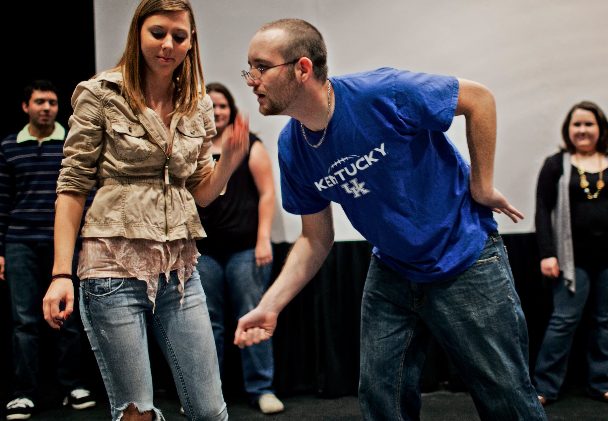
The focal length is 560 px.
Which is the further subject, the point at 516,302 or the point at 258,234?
the point at 258,234

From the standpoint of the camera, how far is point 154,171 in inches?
60.2

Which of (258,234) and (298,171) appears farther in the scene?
(258,234)

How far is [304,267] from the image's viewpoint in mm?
1604

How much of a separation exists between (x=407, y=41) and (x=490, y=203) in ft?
6.82

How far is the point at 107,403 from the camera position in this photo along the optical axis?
321 cm

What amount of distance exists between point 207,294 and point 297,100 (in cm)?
190

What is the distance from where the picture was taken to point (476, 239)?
1.51 metres

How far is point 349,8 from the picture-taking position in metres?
3.39

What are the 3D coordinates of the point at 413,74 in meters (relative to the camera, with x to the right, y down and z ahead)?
(0.29, -0.36, 1.48)

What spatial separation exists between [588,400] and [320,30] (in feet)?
8.44

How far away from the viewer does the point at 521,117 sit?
11.2ft

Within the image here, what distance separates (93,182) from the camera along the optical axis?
4.93 feet

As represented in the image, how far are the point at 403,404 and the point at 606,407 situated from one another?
6.27 ft

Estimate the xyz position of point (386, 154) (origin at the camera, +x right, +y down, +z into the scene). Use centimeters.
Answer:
(21, -14, 145)

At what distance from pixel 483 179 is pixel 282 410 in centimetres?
200

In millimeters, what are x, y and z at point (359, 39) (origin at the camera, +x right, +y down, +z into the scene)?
(337, -1031, 3389)

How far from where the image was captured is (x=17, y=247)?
3119 millimetres

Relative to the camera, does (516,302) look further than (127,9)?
No

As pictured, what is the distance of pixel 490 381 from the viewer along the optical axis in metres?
1.44

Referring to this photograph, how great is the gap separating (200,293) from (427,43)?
241cm
